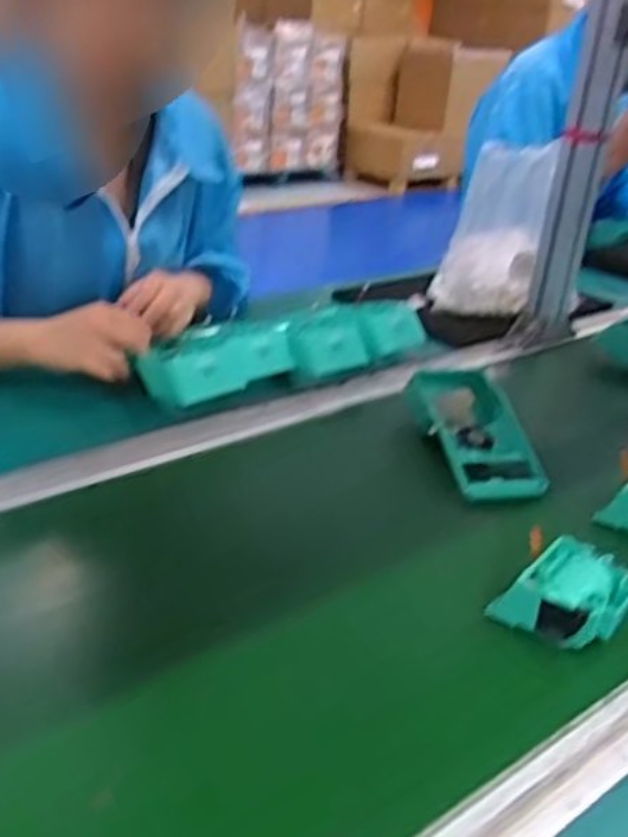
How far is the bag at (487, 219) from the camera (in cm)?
104.7
